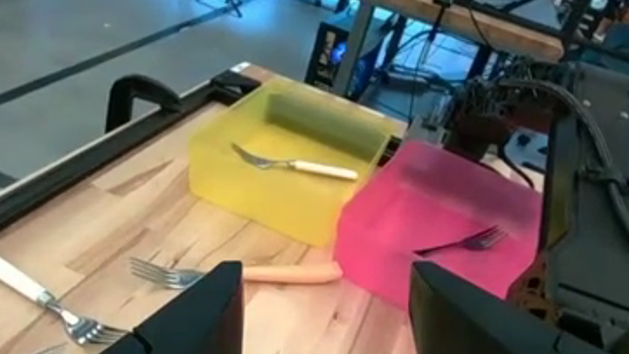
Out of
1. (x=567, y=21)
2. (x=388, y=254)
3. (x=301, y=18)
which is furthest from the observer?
(x=301, y=18)

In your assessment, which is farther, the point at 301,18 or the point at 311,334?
the point at 301,18

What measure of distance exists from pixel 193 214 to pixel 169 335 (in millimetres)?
521

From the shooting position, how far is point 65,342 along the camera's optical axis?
0.405m

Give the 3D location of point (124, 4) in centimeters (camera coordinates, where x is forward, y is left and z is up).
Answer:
(358.6, 123.8, 112.2)

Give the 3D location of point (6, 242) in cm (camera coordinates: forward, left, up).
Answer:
(47.4, 27.1, -5.7)

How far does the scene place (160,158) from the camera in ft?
2.149

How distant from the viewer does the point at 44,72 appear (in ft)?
8.289

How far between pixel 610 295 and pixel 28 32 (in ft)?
10.359

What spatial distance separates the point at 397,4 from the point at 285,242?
1591 mm

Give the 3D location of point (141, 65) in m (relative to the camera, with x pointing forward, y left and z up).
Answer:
(2.855, 0.895, 0.577)

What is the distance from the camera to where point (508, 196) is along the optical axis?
2.382 feet

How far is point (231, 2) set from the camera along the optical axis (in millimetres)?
4143

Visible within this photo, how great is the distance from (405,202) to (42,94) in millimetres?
2120

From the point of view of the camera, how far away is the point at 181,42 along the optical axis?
10.681ft

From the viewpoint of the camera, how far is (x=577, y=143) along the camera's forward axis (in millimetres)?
358

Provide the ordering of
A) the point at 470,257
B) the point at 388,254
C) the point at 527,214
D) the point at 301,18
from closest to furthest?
the point at 388,254
the point at 470,257
the point at 527,214
the point at 301,18

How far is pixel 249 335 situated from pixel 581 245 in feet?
0.884

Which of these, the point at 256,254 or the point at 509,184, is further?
the point at 509,184

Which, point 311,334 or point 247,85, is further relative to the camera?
point 247,85

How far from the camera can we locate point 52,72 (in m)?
2.547

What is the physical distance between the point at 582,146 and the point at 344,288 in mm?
266

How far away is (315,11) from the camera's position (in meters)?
4.553
